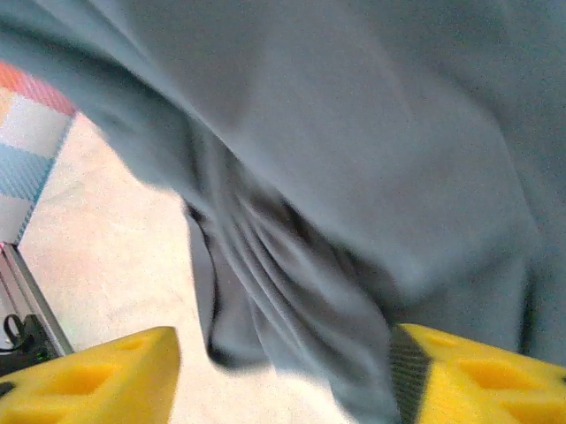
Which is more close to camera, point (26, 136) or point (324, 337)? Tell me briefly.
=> That would be point (324, 337).
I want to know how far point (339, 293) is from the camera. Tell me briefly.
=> It's roughly 17.5 centimeters from the lens.
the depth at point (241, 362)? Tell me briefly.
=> It's roughly 26.7 centimeters from the lens.
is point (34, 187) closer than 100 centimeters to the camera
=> Yes
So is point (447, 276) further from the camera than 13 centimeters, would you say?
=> Yes
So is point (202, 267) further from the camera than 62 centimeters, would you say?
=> No
